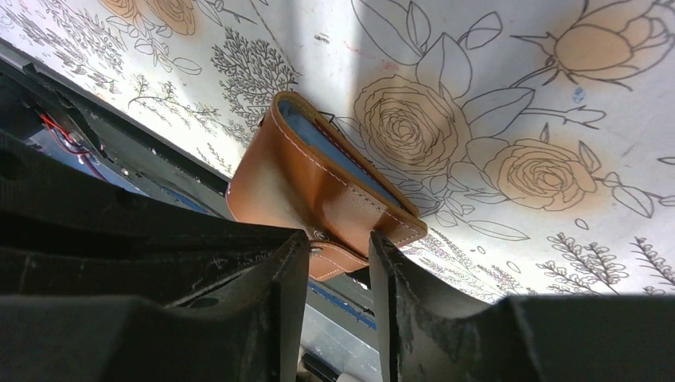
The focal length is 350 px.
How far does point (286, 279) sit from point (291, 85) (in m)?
0.072

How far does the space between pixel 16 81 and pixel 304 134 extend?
0.368 m

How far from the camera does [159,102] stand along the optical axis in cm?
20.4

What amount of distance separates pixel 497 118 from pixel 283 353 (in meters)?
0.086

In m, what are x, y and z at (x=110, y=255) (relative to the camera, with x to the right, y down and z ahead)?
(-0.067, 0.018, 0.098)

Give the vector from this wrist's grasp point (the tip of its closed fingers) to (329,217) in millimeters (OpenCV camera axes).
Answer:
(-4, -9, -1)

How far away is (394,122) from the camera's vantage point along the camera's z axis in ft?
0.373

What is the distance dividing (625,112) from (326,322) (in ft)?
1.084

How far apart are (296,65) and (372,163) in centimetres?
4.6

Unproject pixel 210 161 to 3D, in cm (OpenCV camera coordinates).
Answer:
(-8.6, -2.2, 22.8)

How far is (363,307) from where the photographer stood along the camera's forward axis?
0.864 feet

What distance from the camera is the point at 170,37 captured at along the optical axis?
15.0 cm

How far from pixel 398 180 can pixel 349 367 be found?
16.29 inches

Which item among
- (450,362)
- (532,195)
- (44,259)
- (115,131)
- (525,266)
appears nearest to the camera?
(450,362)

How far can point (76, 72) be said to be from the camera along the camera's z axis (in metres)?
0.250

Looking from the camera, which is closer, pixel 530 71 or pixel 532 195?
pixel 530 71

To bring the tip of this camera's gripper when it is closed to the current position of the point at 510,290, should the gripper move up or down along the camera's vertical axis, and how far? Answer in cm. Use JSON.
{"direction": "down", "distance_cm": 2.2}

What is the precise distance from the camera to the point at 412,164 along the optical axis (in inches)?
4.84

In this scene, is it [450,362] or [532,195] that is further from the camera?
[532,195]

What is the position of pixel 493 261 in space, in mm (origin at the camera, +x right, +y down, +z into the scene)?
(61, 26, 136)

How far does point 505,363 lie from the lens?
1.44 inches

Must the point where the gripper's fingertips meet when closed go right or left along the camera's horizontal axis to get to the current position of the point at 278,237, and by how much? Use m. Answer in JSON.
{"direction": "left", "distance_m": 0.026}

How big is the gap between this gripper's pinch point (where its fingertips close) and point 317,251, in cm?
2.2

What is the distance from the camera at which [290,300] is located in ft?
0.342

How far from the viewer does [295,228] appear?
158mm

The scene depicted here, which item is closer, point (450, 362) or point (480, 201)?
point (450, 362)

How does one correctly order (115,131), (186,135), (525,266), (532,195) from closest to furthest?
(532,195), (525,266), (186,135), (115,131)
